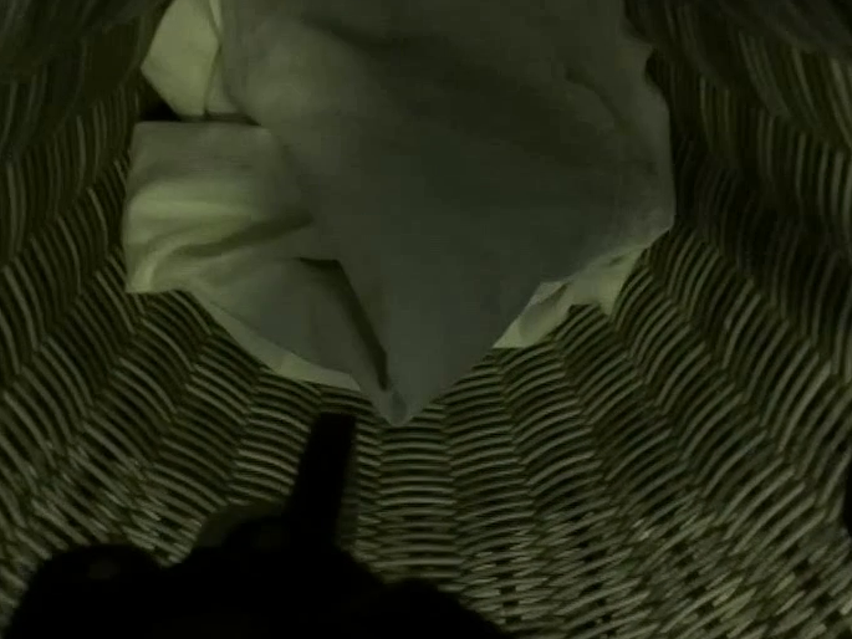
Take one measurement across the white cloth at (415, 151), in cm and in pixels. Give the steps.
Real size ≈ 18.7 cm
Opposite edges: (156, 39), (642, 250)
Apparent size = √((642 − 156)² + (250 − 39)²) = 530 px
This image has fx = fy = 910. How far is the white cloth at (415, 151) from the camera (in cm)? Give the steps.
Distance = focal length × real size ÷ apparent size = 910 × 18.7 ÷ 530 = 32.1 cm
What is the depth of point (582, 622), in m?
0.30
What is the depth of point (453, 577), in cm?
32.2
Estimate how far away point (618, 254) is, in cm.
33.7
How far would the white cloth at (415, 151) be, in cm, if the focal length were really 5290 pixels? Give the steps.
Distance = focal length × real size ÷ apparent size = 5290 × 18.7 ÷ 530 = 186.6 cm
